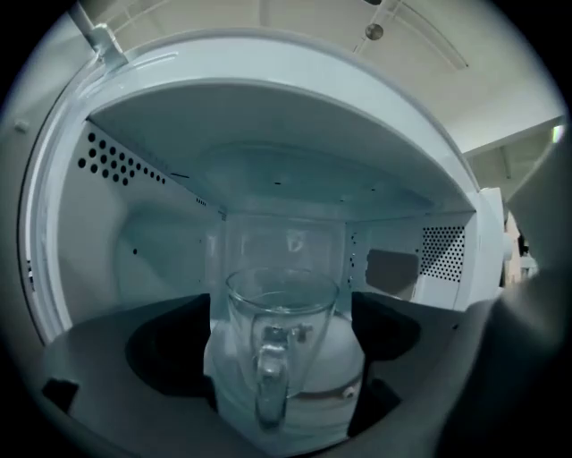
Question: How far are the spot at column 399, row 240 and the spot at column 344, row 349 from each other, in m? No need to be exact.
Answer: 0.18

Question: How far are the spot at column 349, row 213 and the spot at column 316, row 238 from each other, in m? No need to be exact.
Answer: 0.10

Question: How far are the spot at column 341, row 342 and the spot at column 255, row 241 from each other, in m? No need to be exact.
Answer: 0.23

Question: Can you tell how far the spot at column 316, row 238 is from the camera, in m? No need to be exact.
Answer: 0.31

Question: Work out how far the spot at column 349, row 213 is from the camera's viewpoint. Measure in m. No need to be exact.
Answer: 0.25

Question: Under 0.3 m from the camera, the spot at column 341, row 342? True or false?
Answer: True

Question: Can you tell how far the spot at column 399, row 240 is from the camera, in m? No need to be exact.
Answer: 0.18

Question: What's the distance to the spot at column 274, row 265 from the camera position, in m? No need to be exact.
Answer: 0.29

